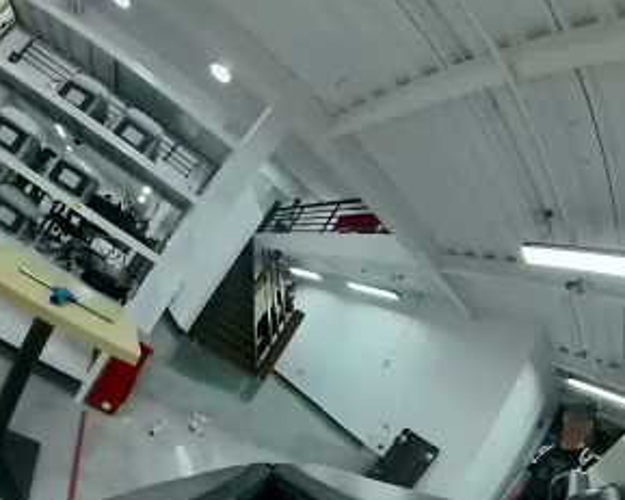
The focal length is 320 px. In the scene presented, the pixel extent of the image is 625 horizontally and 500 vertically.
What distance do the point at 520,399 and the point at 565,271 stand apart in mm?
1872

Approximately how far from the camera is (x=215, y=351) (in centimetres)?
463.7

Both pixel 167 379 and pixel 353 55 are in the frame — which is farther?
pixel 167 379

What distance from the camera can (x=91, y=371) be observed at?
1528mm

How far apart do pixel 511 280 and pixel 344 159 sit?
6.545 ft

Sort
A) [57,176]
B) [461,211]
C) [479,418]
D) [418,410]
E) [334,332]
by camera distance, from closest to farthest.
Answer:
[57,176]
[461,211]
[479,418]
[418,410]
[334,332]

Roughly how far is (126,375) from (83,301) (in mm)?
955

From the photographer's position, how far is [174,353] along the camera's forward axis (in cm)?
364.1

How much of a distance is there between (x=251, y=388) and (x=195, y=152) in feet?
11.56

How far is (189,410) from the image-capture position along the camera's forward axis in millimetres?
2557

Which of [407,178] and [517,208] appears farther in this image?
[407,178]

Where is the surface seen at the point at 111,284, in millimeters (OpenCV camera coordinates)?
(-1302, 192, 1879)

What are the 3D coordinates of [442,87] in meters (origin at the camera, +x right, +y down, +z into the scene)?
(0.781, -0.978, 1.897)

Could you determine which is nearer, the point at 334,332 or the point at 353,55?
the point at 353,55

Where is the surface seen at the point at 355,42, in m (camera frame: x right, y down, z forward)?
(0.324, -1.435, 2.161)

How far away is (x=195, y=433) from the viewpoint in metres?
2.15

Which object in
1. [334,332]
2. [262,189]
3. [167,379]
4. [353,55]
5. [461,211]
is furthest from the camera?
[262,189]

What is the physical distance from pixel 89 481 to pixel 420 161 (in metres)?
3.19

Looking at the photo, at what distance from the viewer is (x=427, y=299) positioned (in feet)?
17.02

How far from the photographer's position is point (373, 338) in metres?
5.35

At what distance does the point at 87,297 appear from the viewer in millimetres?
1036

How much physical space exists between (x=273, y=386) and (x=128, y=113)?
454.2 centimetres

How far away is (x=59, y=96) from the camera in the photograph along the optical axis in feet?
4.68
